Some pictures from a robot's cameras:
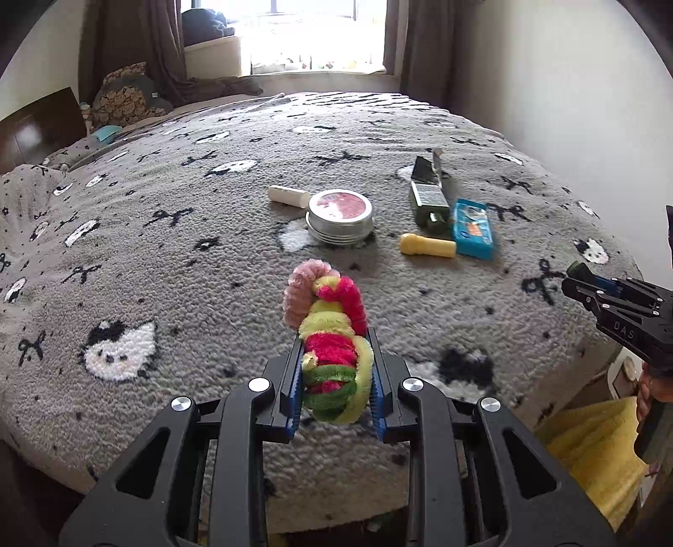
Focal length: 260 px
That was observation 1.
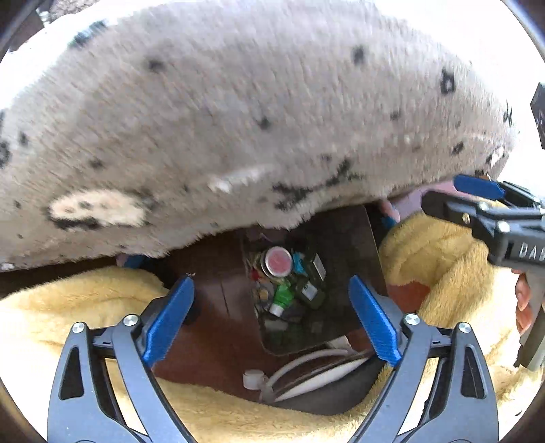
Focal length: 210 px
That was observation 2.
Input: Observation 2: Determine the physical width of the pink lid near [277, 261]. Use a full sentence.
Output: The pink lid near [277, 261] is approximately 61 millimetres in width.
